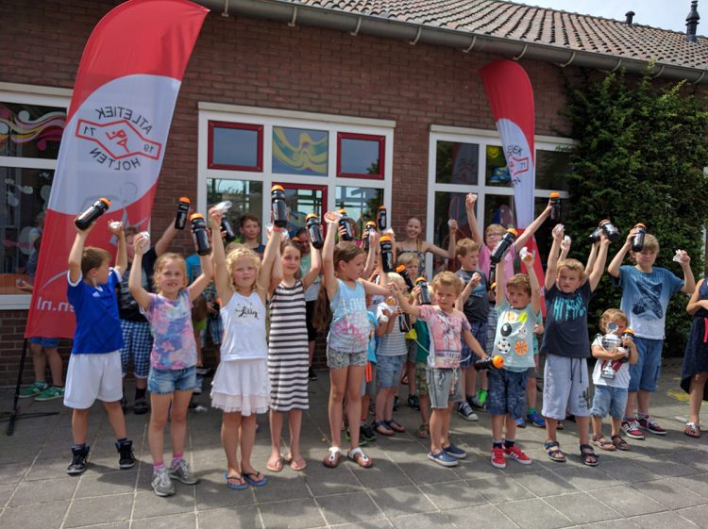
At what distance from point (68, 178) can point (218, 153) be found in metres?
1.99

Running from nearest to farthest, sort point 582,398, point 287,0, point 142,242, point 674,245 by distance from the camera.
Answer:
point 142,242
point 582,398
point 287,0
point 674,245

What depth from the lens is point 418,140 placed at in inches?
276

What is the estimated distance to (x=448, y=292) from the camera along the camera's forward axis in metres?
3.87

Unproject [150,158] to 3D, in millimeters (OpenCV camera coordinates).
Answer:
(-2028, -1054, 4934)

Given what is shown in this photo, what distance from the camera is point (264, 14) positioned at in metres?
5.87

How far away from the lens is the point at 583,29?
9.44 meters

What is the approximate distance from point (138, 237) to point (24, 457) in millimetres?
1996

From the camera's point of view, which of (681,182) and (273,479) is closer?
(273,479)

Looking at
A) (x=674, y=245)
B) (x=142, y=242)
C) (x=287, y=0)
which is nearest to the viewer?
(x=142, y=242)

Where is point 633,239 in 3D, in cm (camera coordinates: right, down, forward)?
(245, -22, 433)

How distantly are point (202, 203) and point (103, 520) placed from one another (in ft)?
12.9

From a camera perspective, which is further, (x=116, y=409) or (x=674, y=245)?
(x=674, y=245)

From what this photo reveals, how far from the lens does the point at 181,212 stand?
4520 millimetres

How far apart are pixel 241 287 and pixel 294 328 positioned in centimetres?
51

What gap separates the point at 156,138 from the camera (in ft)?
16.2

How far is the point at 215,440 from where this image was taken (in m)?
4.14

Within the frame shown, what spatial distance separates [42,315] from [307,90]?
13.2ft

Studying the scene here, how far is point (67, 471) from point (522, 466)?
3.35 m

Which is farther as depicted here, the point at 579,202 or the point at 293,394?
the point at 579,202

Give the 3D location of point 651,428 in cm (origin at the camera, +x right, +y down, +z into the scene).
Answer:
(282, 155, 468)

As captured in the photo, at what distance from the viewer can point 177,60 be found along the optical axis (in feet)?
16.4

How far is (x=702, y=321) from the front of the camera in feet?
15.5
